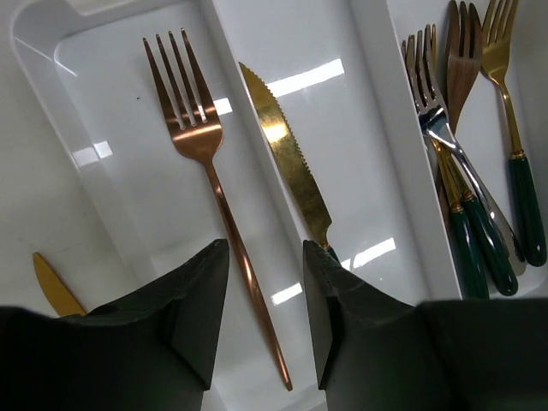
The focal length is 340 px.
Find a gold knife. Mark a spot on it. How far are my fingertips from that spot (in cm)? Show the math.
Where the fingertips would meet: at (263, 246), depth ~ 14.9 cm
Gold knife: at (292, 164), depth ~ 19.1 cm
Ahead = object depth - fingertip depth = 19.1 - 14.9 = 4.2 cm
Right of the fingertips ~ 1.5 cm
Down from the fingertips ~ -4.2 cm
Distance = sqrt(ahead**2 + right**2 + down**2) = sqrt(4.2**2 + 1.5**2 + (-4.2)**2) = 6.1 cm
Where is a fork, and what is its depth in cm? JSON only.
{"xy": [199, 140], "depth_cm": 17.7}
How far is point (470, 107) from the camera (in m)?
0.213
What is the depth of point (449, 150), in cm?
20.7
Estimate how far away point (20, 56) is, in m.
0.128
